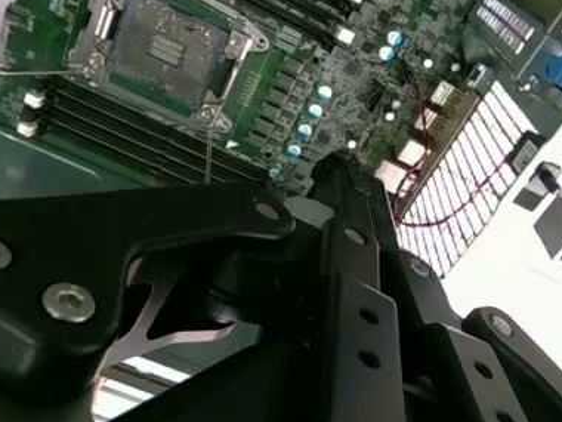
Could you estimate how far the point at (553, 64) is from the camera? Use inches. 8.6
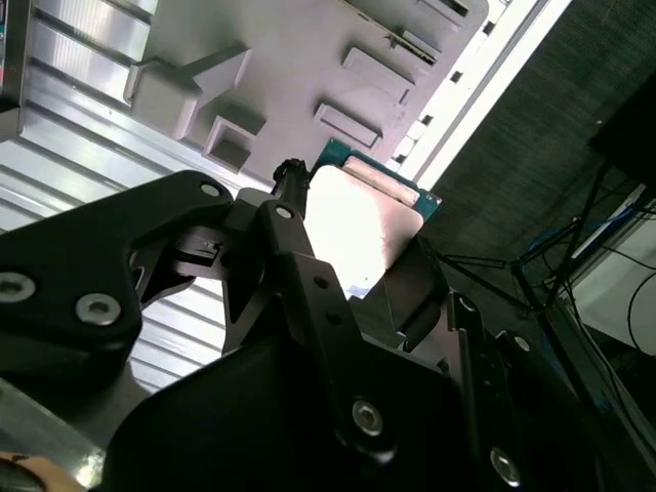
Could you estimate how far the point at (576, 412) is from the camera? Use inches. 3.7
